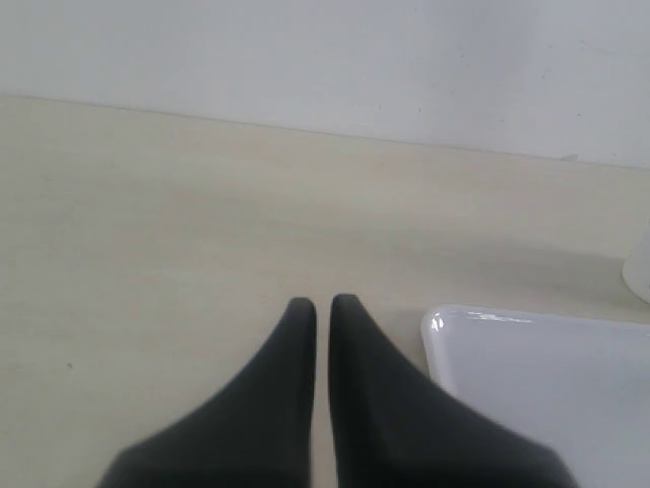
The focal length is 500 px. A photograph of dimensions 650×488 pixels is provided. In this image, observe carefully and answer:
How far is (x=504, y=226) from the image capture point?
0.523 metres

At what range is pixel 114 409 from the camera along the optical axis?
29.9 cm

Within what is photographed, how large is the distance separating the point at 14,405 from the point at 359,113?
1.597ft

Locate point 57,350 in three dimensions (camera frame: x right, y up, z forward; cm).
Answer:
(-17.4, -8.4, 33.0)

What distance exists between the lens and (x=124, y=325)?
0.354 m

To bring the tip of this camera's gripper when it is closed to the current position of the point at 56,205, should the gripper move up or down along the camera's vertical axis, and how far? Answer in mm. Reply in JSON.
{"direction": "up", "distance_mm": 46}

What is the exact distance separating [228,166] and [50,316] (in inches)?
10.39

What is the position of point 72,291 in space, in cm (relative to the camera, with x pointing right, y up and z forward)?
(-18.7, -5.2, 37.7)

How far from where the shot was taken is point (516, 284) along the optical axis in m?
0.444

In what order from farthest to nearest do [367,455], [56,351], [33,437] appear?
[56,351] → [33,437] → [367,455]

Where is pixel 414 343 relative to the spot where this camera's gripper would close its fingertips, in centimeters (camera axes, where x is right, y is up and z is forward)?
(6.6, -5.8, 25.1)

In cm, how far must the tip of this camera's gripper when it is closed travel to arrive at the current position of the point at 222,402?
5.1

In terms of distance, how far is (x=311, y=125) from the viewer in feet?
2.165

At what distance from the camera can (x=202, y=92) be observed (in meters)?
0.641

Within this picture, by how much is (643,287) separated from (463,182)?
21.8 cm

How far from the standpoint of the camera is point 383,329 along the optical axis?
379 millimetres

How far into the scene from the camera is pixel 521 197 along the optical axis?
58.2 cm

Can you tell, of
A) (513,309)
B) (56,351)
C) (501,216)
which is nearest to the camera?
(56,351)

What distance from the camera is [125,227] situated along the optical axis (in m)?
0.451

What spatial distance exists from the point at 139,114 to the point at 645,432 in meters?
0.627

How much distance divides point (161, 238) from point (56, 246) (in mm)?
83

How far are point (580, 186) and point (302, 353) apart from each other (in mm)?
631

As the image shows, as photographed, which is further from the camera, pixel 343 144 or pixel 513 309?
pixel 343 144

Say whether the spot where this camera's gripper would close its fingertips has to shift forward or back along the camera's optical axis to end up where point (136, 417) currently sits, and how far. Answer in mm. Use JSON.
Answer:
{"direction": "forward", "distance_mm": 177}

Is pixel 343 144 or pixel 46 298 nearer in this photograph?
pixel 46 298

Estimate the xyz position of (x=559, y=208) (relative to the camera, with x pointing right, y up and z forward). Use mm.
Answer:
(266, 14, 569)

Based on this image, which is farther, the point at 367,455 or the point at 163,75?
the point at 163,75
